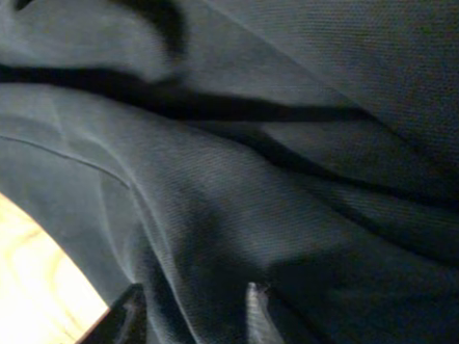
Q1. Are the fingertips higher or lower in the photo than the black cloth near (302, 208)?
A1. Lower

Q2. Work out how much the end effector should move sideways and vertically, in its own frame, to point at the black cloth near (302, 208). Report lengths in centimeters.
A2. Right: 2.9 centimeters; up: 2.7 centimeters

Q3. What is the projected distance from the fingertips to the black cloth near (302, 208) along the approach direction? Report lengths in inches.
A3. 0.4 inches

